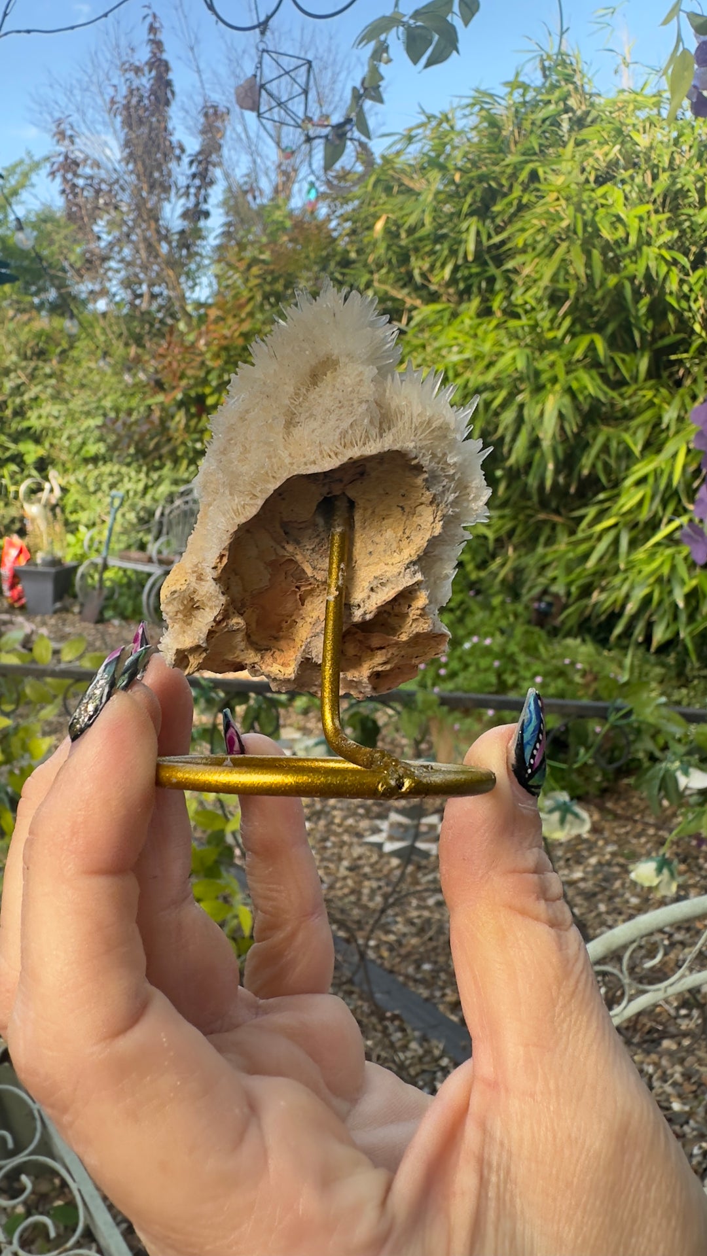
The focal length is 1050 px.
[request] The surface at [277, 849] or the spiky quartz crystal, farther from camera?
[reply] the surface at [277, 849]
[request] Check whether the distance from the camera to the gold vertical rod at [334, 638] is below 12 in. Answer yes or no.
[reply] yes
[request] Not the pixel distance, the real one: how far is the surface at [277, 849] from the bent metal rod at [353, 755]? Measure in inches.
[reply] Roughly 3.1 in in a straight line.
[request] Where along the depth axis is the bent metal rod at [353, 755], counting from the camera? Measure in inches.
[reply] The camera is 7.6 in from the bent metal rod at [353, 755].
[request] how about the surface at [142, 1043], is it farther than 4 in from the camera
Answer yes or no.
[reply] yes
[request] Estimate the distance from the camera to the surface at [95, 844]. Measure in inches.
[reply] 7.1 in, roughly.
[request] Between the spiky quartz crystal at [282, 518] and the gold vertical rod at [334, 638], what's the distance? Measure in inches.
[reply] The distance is about 1.1 in.
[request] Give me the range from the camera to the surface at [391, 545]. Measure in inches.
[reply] 8.4 in or so.
